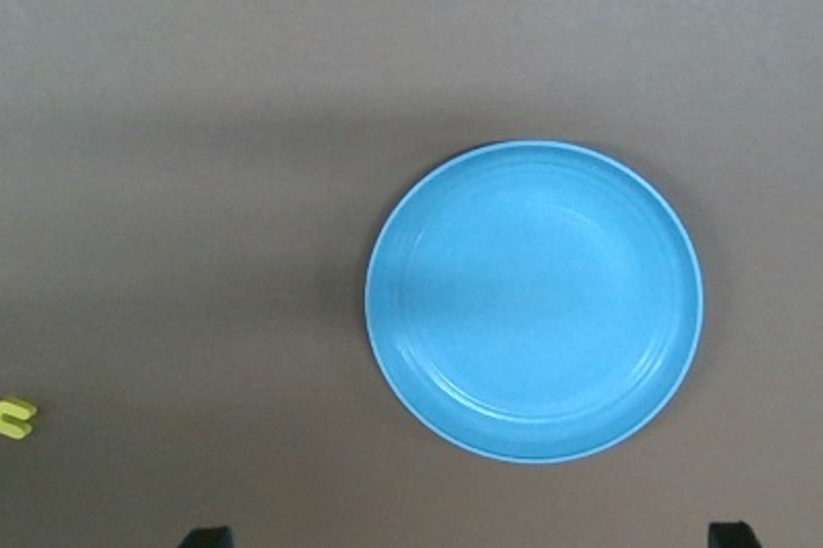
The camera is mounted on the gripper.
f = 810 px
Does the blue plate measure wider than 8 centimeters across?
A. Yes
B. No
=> A
